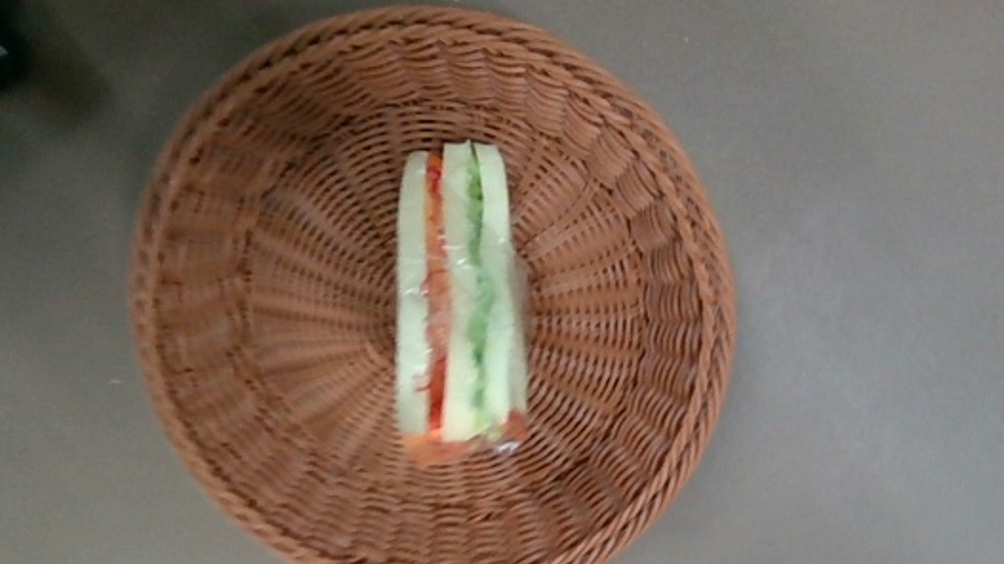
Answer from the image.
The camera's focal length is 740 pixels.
Between the sandwich and the basket, the lens is nearest to the sandwich.
The breadth of the sandwich is about 5 cm.
The basket is roughly 29 cm across.
